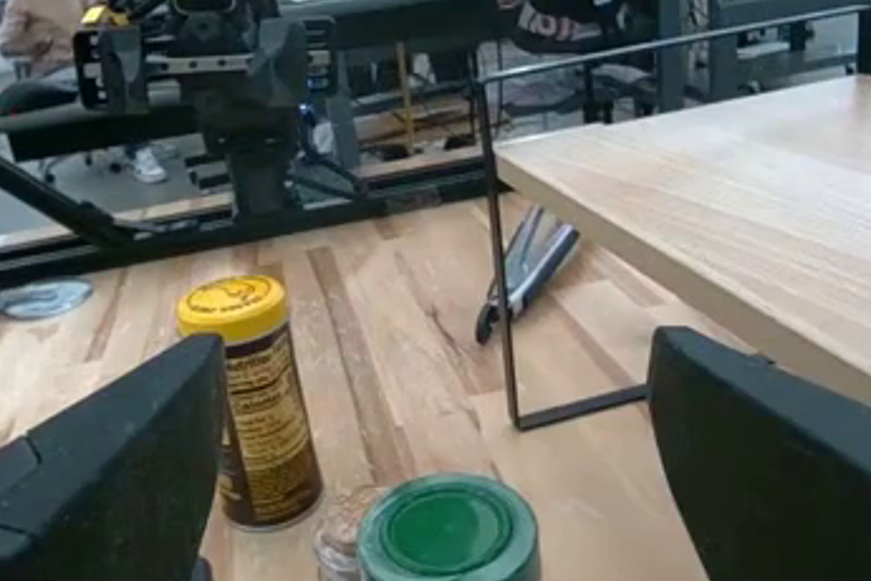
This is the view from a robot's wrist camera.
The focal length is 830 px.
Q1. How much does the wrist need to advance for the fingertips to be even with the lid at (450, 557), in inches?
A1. 2.3 inches

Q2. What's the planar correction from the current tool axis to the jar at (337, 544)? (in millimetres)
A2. left: 22 millimetres, down: 143 millimetres

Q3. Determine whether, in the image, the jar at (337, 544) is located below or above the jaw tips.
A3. below

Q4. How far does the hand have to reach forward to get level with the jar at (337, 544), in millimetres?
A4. 129 millimetres

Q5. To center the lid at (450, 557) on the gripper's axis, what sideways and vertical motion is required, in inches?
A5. right: 0.3 inches, down: 3.3 inches

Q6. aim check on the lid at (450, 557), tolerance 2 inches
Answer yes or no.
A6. no

